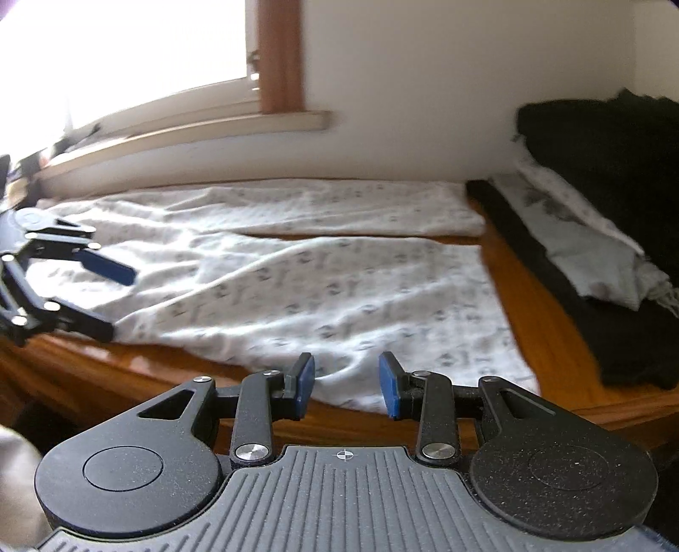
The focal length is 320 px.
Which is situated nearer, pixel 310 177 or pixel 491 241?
pixel 491 241

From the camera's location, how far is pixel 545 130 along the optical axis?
0.304m

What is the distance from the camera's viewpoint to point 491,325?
0.195m

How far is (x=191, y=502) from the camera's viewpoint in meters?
0.042

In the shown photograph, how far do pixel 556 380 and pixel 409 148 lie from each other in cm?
38.1

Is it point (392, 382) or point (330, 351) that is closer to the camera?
point (392, 382)

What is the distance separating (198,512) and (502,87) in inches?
20.29

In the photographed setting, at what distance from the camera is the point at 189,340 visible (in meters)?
0.179

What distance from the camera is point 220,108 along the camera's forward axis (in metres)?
0.525

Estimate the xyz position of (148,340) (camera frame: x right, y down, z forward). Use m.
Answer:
(-0.138, 0.038, 0.188)

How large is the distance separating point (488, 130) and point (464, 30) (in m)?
0.158

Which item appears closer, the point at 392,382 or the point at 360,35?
the point at 392,382

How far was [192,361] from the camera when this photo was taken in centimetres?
18.1

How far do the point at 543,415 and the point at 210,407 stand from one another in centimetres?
8.8

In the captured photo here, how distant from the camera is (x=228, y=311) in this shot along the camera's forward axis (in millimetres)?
199

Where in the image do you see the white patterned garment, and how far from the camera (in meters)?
(322, 293), 0.219 meters

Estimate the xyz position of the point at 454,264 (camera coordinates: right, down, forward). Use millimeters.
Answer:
(87, -17, 250)

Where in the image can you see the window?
[127, 55]

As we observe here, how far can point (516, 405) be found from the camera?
0.239 feet
